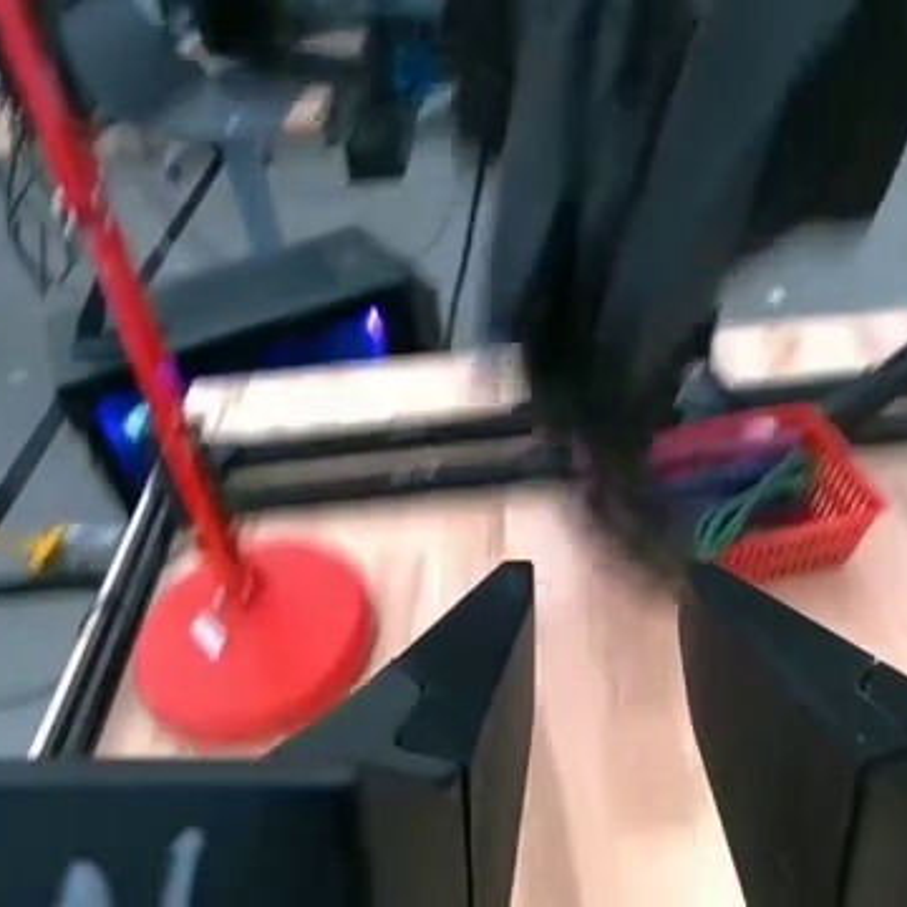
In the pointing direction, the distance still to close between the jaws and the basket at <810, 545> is 14.0 inches.
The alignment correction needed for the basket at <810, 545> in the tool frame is 6.1 inches right and 6.4 inches down.
